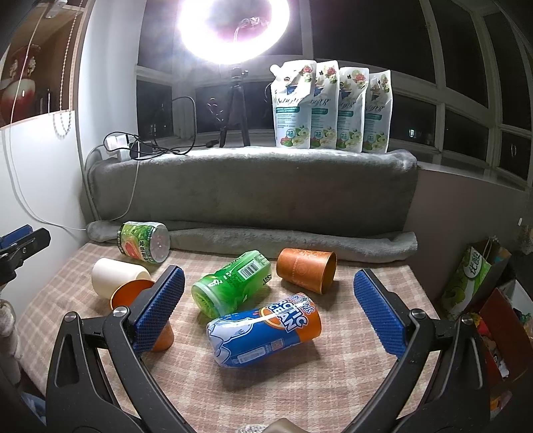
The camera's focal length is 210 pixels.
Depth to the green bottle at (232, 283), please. 10.5 in
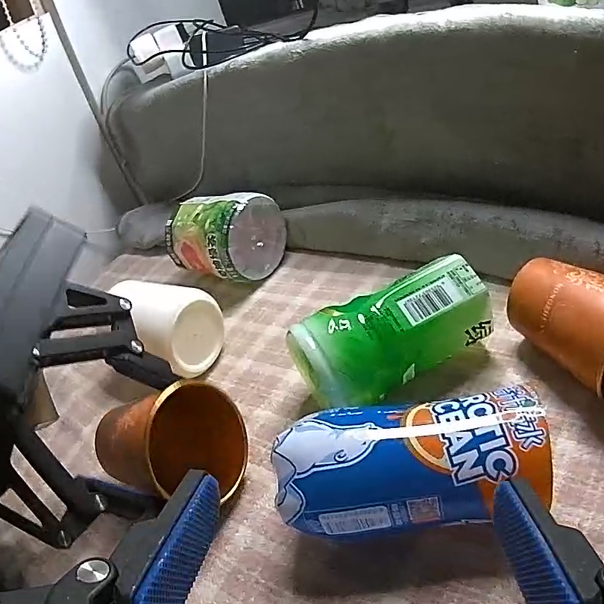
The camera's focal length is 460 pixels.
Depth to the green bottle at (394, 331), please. 10.3 in
